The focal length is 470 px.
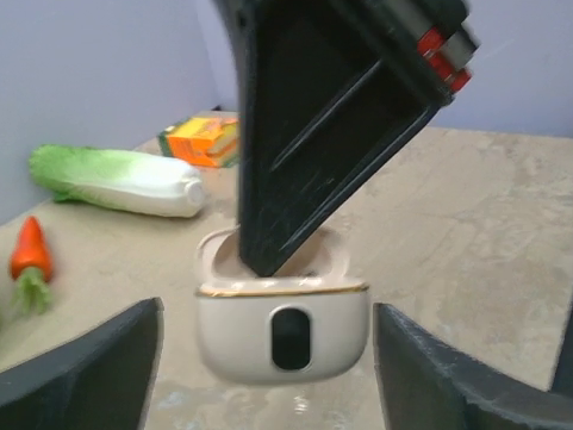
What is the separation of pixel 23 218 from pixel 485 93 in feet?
2.266

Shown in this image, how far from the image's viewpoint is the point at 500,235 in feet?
1.484

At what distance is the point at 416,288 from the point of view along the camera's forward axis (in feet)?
1.344

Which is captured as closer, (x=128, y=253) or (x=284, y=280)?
(x=284, y=280)

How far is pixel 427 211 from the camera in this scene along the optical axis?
50.9 centimetres

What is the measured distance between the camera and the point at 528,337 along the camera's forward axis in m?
0.344

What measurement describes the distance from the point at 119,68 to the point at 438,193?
56.4 centimetres

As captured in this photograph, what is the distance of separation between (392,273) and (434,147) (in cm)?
27.1

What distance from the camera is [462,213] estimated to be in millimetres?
495

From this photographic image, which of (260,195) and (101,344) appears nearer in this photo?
(101,344)

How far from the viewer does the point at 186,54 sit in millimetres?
899

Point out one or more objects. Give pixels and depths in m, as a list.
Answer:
- cream charging case (230, 341): 0.127 m

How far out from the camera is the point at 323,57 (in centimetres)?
15.1

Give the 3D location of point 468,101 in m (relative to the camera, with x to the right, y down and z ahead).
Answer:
(0.268, -0.166, 0.688)

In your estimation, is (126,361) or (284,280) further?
(284,280)

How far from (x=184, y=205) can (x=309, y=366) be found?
444 millimetres

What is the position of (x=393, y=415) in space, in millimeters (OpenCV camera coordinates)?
(23, 42, 95)

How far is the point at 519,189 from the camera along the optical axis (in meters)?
0.515
